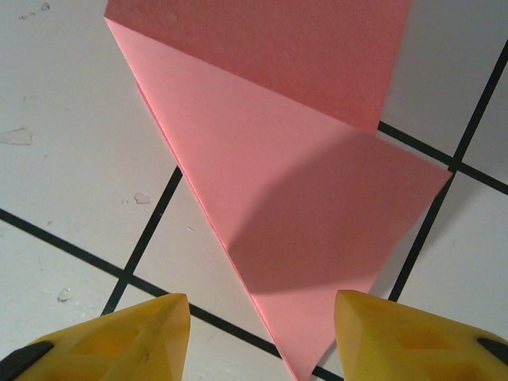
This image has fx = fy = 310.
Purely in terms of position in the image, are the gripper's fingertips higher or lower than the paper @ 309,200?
In the image, the gripper's fingertips appear lower than the paper @ 309,200.
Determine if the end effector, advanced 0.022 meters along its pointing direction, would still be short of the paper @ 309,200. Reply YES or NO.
YES.
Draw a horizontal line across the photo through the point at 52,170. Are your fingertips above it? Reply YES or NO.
NO.
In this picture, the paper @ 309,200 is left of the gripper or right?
right
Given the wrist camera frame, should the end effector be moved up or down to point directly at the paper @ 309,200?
Nudge it up.
